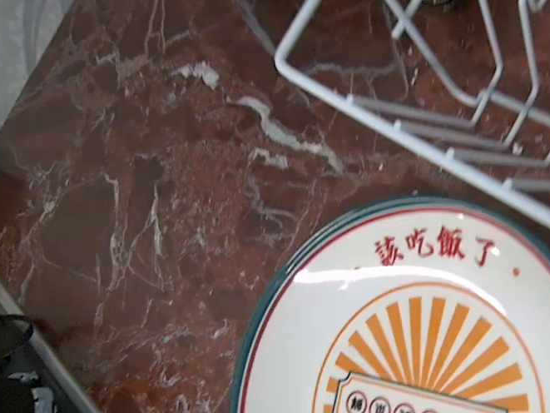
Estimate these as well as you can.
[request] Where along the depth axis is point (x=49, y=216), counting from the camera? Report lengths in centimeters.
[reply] 54.5
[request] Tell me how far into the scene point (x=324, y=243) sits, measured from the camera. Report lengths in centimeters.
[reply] 31.6
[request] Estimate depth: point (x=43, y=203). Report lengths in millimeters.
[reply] 557
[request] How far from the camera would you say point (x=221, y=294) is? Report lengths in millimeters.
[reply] 401
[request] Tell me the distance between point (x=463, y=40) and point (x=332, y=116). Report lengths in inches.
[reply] 3.9
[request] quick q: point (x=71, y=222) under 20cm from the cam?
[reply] nope
